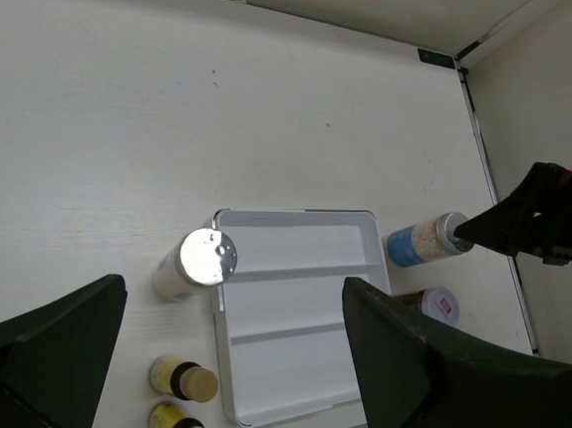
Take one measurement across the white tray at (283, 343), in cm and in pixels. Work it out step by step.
Real size ≈ 27.8 cm
Edge pixels: (299, 211), (302, 415)
Size in pixels = √((302 − 299)² + (415 − 211)²) = 204 px
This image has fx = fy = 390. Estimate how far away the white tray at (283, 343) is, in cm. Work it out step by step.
Distance = focal length × real size ÷ size in pixels = 390 × 27.8 ÷ 204 = 53.1 cm
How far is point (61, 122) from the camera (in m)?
0.498
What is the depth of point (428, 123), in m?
0.784
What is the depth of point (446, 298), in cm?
55.9
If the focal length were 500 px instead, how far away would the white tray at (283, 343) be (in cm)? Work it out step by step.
Distance = focal length × real size ÷ size in pixels = 500 × 27.8 ÷ 204 = 68.1 cm
